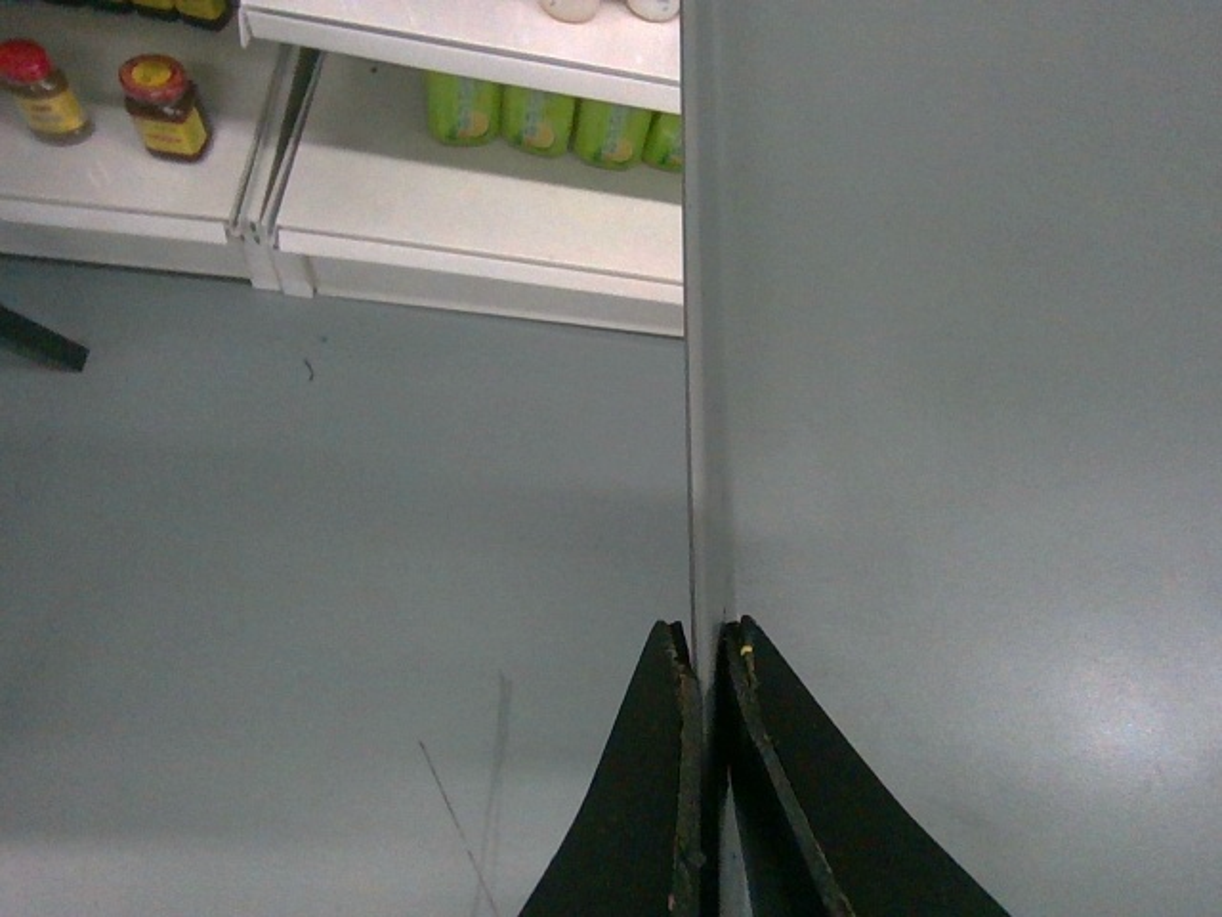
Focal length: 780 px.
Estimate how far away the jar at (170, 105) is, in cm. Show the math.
True size ≈ 7.5 cm
Opposite edges: (135, 123), (195, 93)
Size in pixels = sqrt((195 - 135)^2 + (123 - 93)^2) = 67 px
Depth = focal length * true size / size in pixels = 780 * 7.5 / 67 = 87.3 cm
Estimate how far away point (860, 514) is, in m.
0.113
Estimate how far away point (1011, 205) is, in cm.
13.1
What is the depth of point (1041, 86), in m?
0.147
